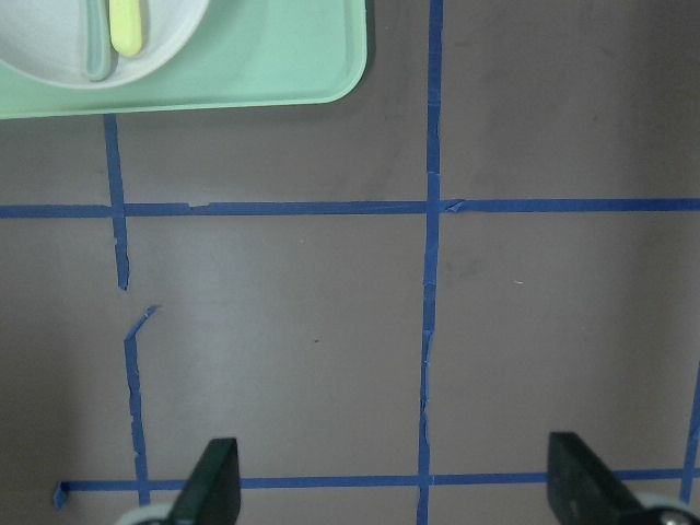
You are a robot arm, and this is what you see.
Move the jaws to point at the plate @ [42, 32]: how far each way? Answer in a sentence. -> For the TCP to aim directly at the plate @ [42, 32], the required in-plane correction is 23.5 cm to the left and 20.1 cm up.
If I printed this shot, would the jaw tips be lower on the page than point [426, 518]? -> No.
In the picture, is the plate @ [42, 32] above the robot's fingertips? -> Yes.
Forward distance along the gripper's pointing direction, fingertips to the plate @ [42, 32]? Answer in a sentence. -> The forward distance from the fingertips along the tool axis to the plate @ [42, 32] is 21.8 cm.
